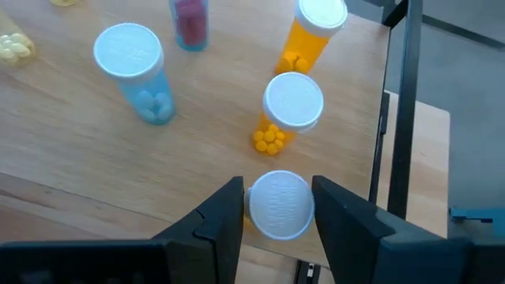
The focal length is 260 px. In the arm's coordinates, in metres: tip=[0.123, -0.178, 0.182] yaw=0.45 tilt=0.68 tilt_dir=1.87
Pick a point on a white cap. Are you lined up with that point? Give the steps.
White cap: at (127, 50)
Where the gripper would land, going straight down: (282, 185)
Gap right in the image ≈ -0.066 m
Gap up in the image ≈ 0.053 m
Image right, in the arm's axes = (cos(yaw), sin(yaw)) = (cos(0.45), sin(0.45)) = (0.900, 0.435)
Image up, in the arm's axes = (-sin(yaw), cos(yaw)) = (-0.435, 0.900)
Move = gap right * image right + gap up * image up = -0.066 * (0.900, 0.435) + 0.053 * (-0.435, 0.900) = (-0.082, 0.019) m
Target = tip + move = (0.123, -0.178) + (-0.082, 0.019) = (0.041, -0.159) m
Length of the move = sqrt((-0.082)^2 + 0.019^2) = 0.084 m
Lined up (within 0.02 m)? 0.084 >= 0.02, so no
